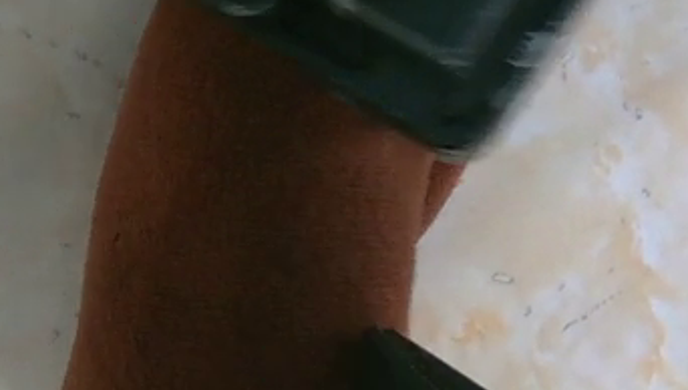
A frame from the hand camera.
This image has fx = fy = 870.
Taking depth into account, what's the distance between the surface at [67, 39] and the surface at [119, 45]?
0.5 in
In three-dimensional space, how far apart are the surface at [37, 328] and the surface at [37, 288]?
0.4 in
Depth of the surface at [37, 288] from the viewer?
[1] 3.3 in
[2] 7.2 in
2
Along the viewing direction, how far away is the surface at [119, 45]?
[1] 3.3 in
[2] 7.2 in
2
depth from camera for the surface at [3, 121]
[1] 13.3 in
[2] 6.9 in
2
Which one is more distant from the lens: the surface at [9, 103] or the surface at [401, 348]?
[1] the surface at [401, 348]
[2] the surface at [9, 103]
2
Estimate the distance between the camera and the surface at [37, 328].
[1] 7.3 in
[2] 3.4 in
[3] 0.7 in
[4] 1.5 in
1
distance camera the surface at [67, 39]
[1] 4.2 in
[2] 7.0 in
2
